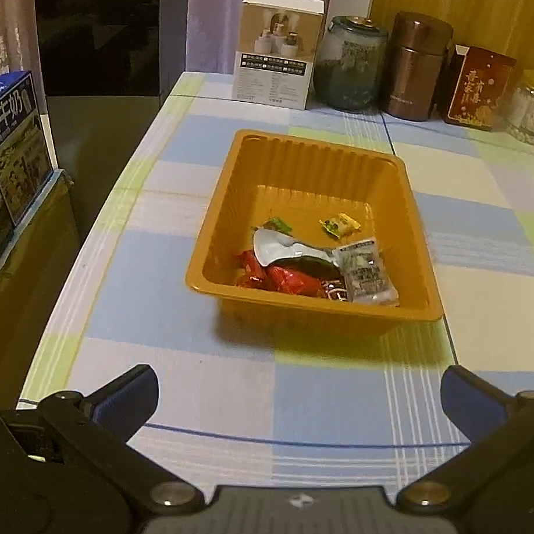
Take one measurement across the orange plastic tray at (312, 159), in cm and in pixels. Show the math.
Physical size ~ 21.6 cm
Edge pixels: (207, 209), (427, 248)
Apparent size = sqrt((427 - 207)**2 + (248 - 209)**2) = 223 px
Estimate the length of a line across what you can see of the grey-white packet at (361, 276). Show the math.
Physical size ~ 4.1 cm
Edge pixels: (344, 283), (384, 269)
Apparent size = sqrt((384 - 344)**2 + (283 - 269)**2) = 42 px
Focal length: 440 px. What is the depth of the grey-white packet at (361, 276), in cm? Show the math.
Distance from the camera = focal length * physical size / apparent size = 440 * 4.1 / 42 = 43.0 cm
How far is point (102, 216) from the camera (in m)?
0.47
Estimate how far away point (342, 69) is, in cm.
71.0
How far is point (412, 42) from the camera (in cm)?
68.3
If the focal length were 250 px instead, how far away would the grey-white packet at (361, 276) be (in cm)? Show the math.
Distance from the camera = focal length * physical size / apparent size = 250 * 4.1 / 42 = 24.4 cm
